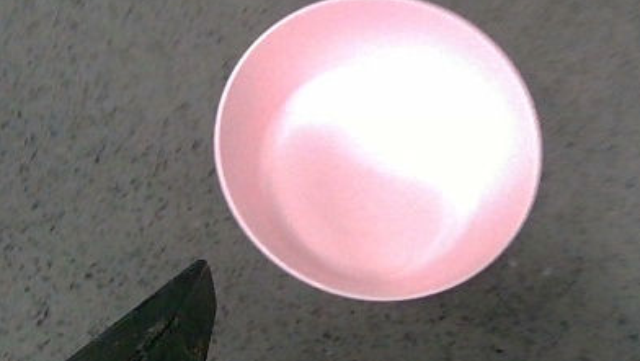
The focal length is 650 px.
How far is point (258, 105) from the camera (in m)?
0.26
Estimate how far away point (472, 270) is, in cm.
23.0
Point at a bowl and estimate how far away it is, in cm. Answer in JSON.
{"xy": [377, 147], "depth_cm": 28.4}
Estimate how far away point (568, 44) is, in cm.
32.5
